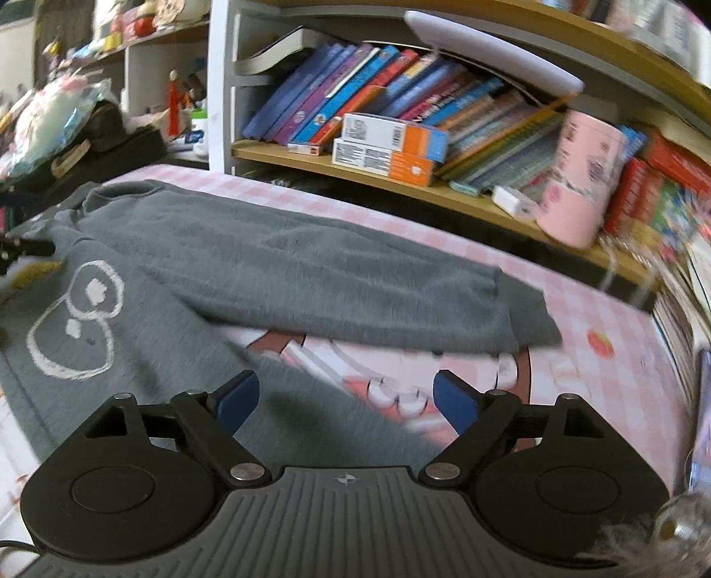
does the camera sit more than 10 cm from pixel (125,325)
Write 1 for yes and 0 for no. 1
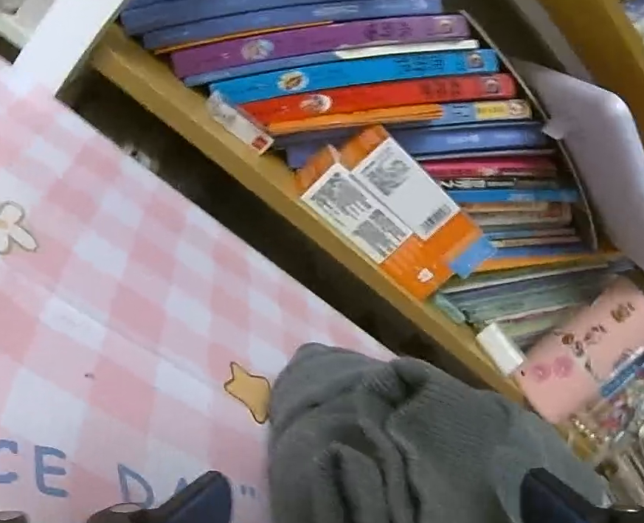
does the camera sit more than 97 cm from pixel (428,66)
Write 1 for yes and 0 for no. 0
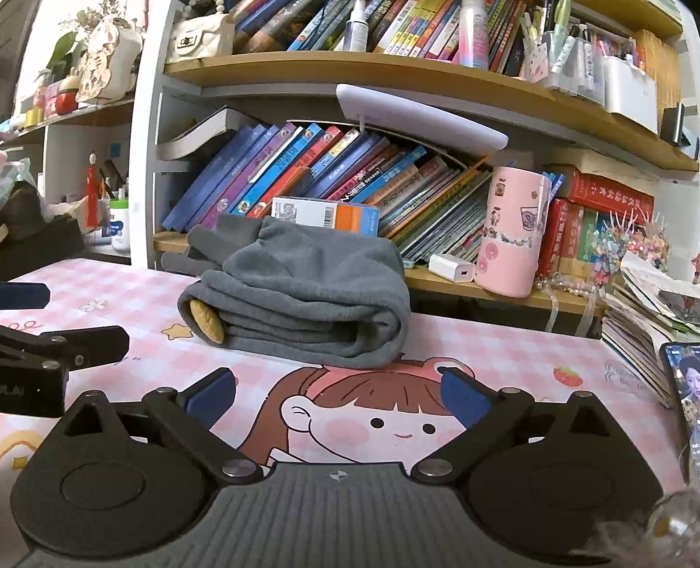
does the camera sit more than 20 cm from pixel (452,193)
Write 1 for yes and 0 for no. 1
